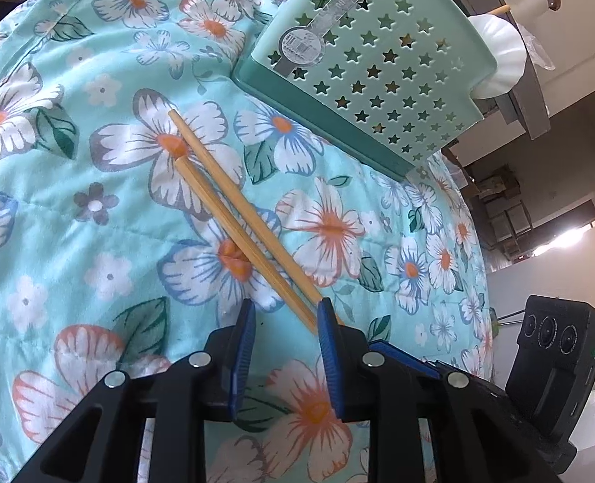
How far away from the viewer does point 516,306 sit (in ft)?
5.96

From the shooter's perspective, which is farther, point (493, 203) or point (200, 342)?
point (493, 203)

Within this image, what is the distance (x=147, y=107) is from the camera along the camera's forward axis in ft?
0.37

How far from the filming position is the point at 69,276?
0.07m

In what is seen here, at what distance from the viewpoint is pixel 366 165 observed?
0.23 metres

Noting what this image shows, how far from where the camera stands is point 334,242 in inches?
6.64

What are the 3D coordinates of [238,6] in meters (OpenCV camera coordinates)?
(-0.051, -0.212, 0.185)

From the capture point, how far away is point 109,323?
79mm

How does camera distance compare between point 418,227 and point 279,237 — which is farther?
point 418,227

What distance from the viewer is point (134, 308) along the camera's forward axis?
8.8cm

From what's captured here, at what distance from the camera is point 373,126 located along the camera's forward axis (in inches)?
7.78

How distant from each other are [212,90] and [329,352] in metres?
0.15

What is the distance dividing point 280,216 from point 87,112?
0.11 metres

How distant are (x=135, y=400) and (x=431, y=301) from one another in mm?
242

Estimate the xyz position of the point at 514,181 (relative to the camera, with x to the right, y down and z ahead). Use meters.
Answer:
(3.370, -0.915, 3.346)

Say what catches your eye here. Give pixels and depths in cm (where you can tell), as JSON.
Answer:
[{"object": "floral quilt", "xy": [32, 202]}, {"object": "white ribbed dish", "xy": [497, 55], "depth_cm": 13.0}]

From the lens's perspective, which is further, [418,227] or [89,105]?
[418,227]

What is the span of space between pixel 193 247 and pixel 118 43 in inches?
5.13
